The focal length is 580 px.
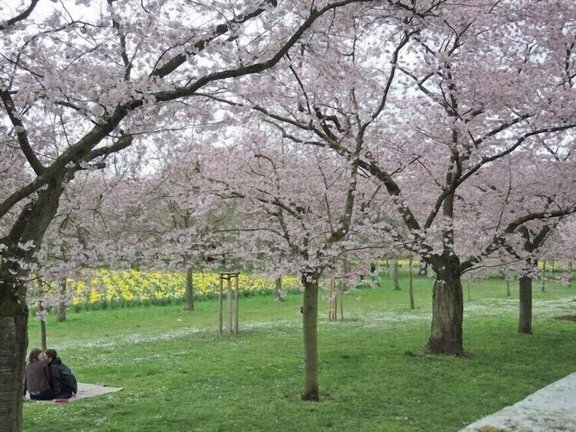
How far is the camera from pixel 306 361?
6.84 m

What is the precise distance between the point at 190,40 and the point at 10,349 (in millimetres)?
2539

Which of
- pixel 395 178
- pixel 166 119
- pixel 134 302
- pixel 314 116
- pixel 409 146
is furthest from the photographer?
pixel 134 302

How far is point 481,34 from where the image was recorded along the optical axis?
28.4ft

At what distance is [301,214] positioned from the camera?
7.05m

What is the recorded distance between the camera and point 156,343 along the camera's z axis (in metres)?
10.8

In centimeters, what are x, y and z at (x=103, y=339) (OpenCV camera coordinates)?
(-362, 243, 1139)

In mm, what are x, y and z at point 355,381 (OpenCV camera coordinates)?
(907, 2212, 7807)

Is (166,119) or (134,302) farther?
(134,302)

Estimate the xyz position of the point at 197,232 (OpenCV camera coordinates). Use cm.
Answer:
(-130, 24, 828)

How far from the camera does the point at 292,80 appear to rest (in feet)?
25.8

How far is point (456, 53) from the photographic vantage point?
27.7 ft

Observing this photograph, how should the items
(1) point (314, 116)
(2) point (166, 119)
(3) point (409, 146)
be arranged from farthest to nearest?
(3) point (409, 146)
(1) point (314, 116)
(2) point (166, 119)

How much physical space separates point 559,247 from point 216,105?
9.27m

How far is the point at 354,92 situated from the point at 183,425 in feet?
14.3

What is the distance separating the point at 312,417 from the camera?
6123 mm

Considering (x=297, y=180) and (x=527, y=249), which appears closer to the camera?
(x=297, y=180)

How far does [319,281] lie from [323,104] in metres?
2.41

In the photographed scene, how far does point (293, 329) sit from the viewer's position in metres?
12.7

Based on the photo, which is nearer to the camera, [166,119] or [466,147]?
[166,119]

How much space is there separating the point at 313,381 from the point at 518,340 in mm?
5896

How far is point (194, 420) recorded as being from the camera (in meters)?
6.10

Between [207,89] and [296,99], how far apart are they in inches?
95.7
